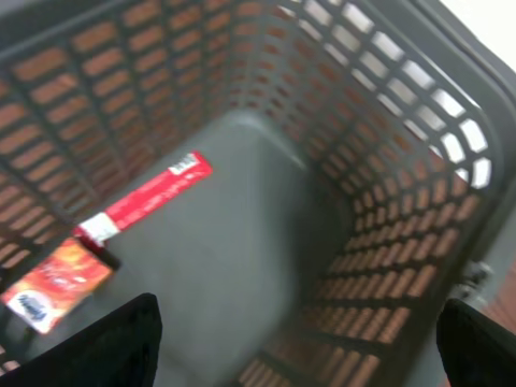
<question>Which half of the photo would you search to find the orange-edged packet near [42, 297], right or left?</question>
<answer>left</answer>
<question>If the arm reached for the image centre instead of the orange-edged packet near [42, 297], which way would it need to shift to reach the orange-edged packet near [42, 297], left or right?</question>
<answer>left</answer>
